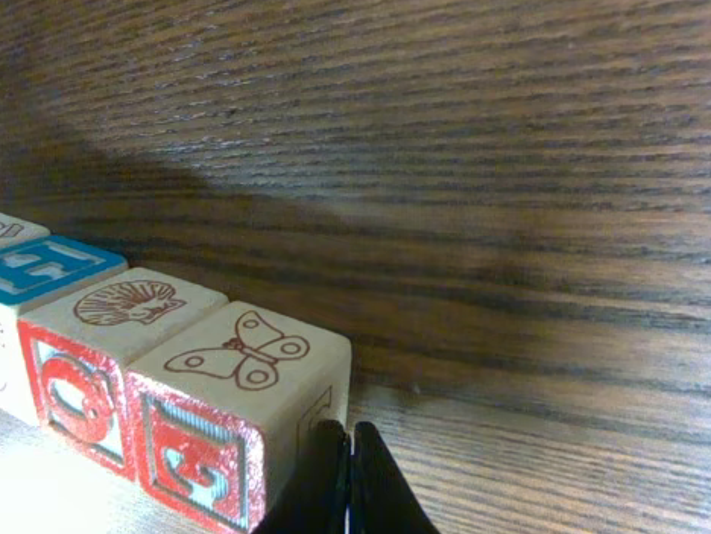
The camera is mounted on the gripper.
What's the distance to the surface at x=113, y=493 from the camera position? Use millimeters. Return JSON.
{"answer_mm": 165}
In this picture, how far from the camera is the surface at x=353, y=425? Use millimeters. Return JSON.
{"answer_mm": 107}
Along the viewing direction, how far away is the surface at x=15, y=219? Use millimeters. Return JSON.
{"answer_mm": 136}
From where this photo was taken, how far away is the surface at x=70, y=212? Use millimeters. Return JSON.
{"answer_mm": 127}
